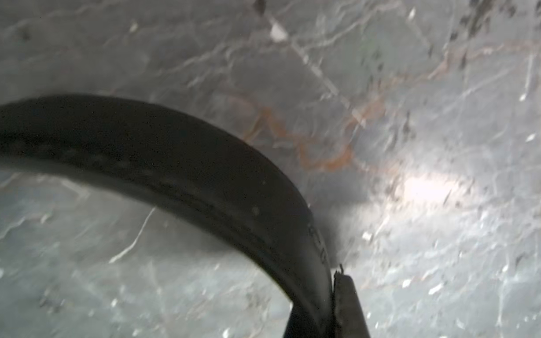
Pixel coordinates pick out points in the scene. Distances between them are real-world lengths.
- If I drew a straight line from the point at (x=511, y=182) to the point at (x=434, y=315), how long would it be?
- Approx. 5.6 cm
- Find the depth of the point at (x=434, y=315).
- Approx. 10.9 cm
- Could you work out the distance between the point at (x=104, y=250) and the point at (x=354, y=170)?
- Approx. 8.5 cm
